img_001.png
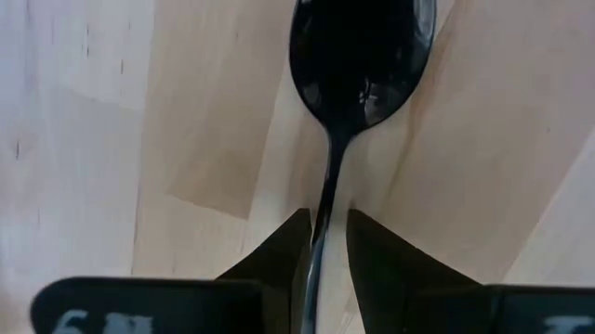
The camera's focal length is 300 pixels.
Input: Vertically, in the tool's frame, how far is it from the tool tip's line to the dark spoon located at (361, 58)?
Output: 2.2 in up.
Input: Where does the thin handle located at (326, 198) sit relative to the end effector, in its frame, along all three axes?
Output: 0.0 in left, 0.4 in up, 0.0 in forward.
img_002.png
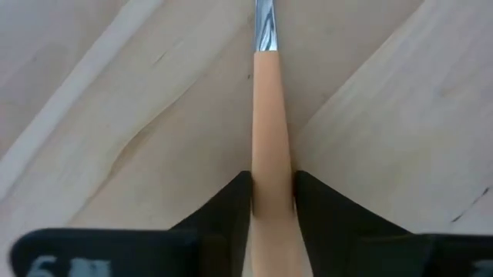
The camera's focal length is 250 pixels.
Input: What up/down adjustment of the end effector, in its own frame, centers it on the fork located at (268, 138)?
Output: 1.0 in up.
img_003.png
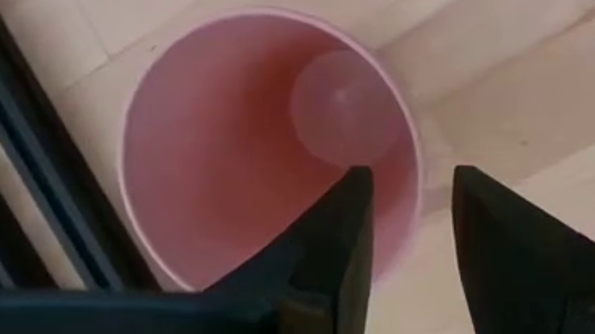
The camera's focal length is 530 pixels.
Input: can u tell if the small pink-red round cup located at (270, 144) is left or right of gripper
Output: Left.
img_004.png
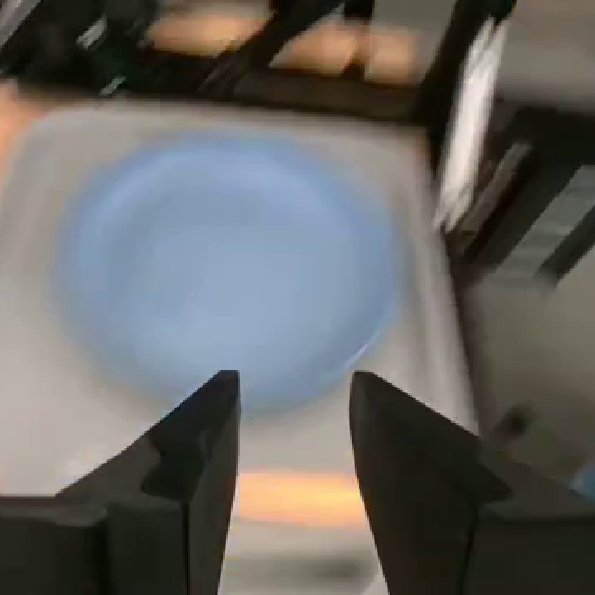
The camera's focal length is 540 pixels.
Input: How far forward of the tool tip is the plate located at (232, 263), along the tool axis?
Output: 12.3 in.
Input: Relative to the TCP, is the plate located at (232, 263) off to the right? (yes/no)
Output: No.
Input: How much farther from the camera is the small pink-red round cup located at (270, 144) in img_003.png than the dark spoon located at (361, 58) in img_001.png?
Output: 4.9 in.
